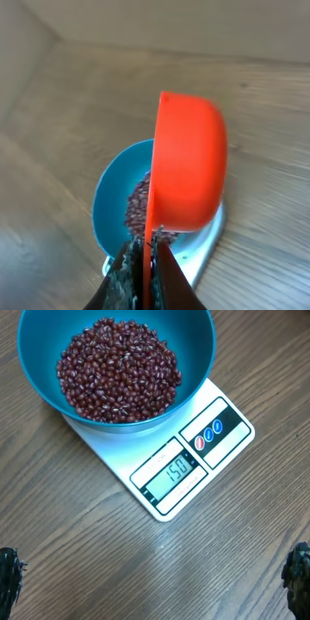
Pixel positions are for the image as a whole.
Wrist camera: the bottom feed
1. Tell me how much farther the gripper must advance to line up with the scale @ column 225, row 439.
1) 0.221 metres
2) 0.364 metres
1
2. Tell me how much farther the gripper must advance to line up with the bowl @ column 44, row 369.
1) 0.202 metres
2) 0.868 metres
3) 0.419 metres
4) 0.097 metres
1
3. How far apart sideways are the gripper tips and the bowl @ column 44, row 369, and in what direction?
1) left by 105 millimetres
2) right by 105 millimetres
1
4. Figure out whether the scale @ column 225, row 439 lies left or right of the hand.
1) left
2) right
2
